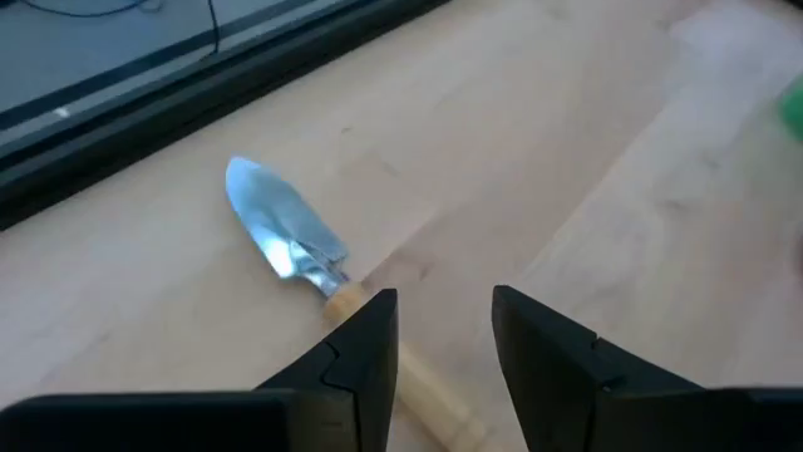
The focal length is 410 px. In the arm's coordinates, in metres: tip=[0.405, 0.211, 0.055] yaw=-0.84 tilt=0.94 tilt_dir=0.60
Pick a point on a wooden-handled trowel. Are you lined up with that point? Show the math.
Wooden-handled trowel: pixel (303, 249)
Going straight down, the gripper lands at: (406, 356)
Gap right in the image ≈ -0.045 m
Gap up in the image ≈ 0.041 m
Image right, in the arm's axes = (cos(yaw), sin(yaw)) = (cos(-0.84), sin(-0.84)) = (0.667, -0.745)
Image up, in the arm's axes = (-sin(yaw), cos(yaw)) = (0.745, 0.667)
Move = gap right × image right + gap up × image up = -0.045 × (0.667, -0.745) + 0.041 × (0.745, 0.667) = (0.001, 0.061) m
Target = tip + move = (0.405, 0.211) + (0.001, 0.061) = (0.406, 0.272) m
Length of the move = √(0.001² + 0.061²) = 0.061 m
Lined up (within 0.02 m)? 0.061 ≥ 0.02, so no
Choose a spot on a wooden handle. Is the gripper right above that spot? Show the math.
Wooden handle: pixel (436, 406)
Going straight down, the gripper lands at: (406, 356)
Gap right in the image ≈ 0.009 m
Gap up in the image ≈ -0.018 m
Image right, in the arm's axes = (cos(yaw), sin(yaw)) = (cos(-0.84), sin(-0.84)) = (0.667, -0.745)
Image up, in the arm's axes = (-sin(yaw), cos(yaw)) = (0.745, 0.667)
Move = gap right × image right + gap up × image up = 0.009 × (0.667, -0.745) + (-0.018) × (0.745, 0.667) = (-0.007, -0.019) m
Target = tip + move = (0.405, 0.211) + (-0.007, -0.019) = (0.398, 0.192) m
Length of the move = √((-0.007)² + (-0.019)²) = 0.02025 m
Lined up (within 0.02 m)? 0.02025 ≥ 0.02, so no
